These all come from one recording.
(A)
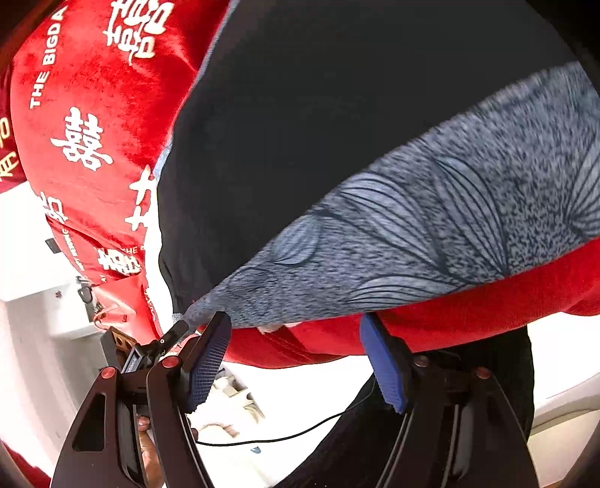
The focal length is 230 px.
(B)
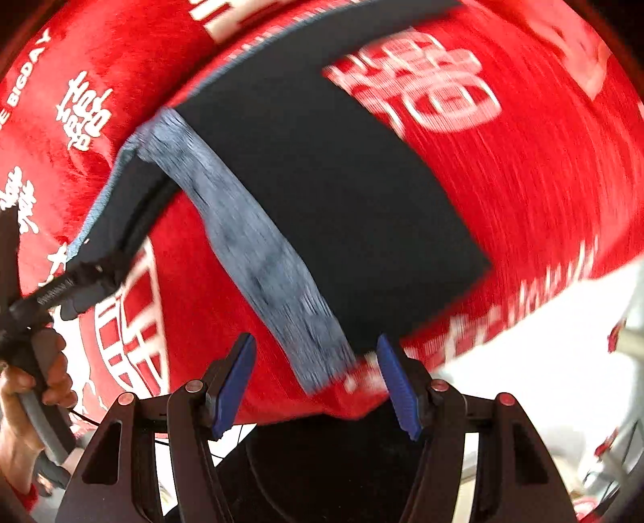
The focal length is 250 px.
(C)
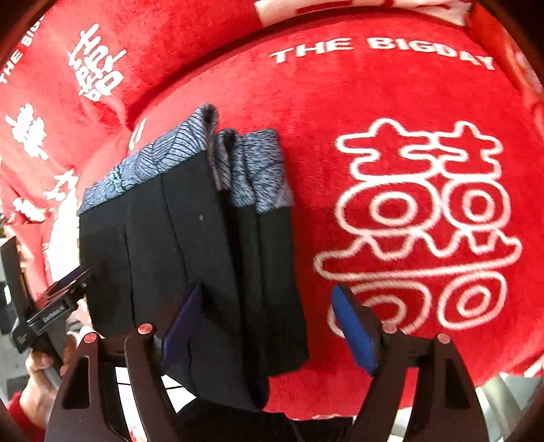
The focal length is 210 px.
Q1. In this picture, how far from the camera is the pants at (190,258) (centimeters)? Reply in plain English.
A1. By my estimate, the pants at (190,258) are 12.7 cm from the camera.

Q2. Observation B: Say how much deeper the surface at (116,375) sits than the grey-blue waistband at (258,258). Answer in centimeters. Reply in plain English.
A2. The surface at (116,375) sits deeper in the scene than the grey-blue waistband at (258,258), by 8.3 cm.

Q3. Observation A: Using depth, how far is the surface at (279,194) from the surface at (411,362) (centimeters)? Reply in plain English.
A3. The direct distance between the surface at (279,194) and the surface at (411,362) works out to 10.4 cm.

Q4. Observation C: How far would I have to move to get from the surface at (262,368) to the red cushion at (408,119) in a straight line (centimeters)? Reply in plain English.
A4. The actual distance between the surface at (262,368) and the red cushion at (408,119) is close to 23.9 cm.

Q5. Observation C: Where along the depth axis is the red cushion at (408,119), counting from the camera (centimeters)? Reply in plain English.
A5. The red cushion at (408,119) is at a depth of 14.1 cm.

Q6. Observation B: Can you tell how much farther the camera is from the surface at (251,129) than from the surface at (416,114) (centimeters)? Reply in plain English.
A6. The distance from the camera to the surface at (251,129) exceeds that to the surface at (416,114) by 3.6 cm.

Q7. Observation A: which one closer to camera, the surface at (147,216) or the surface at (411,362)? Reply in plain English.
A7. Between the surface at (411,362) and the surface at (147,216), the nearer to the camera turns out to be the surface at (411,362).

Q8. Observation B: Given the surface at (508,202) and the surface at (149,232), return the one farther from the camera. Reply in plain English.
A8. Given the surface at (508,202) and the surface at (149,232), the farther one from the lens is the surface at (149,232).

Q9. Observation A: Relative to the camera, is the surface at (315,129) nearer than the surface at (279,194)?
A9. yes

